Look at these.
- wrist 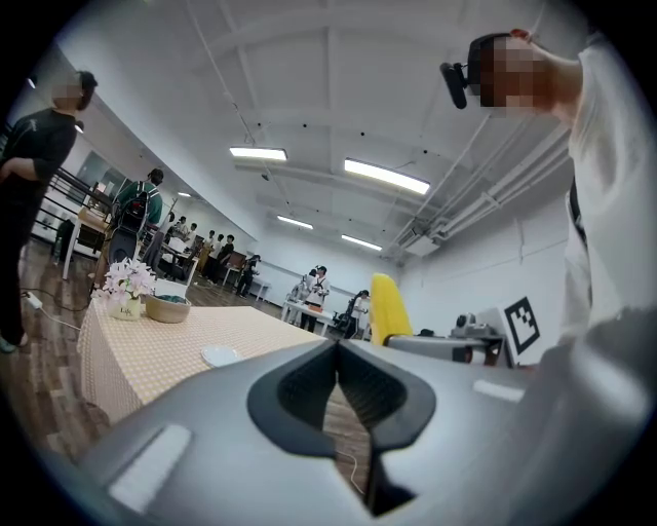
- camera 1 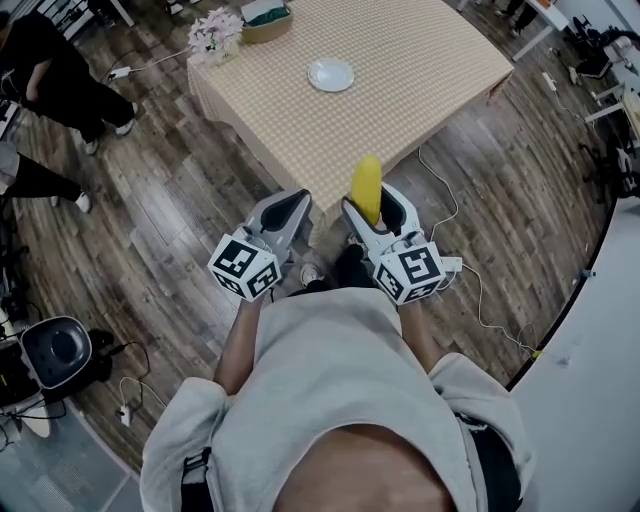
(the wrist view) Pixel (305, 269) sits 5.36 m from the camera.
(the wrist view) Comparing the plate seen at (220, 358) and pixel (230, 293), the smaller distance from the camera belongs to the plate seen at (220, 358).
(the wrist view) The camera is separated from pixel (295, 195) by 4.29 m.
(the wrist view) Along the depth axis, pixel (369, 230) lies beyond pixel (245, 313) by 3.64 m.
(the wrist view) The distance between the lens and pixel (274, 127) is 2.38 m.
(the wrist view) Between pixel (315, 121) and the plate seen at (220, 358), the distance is 3.24 m.
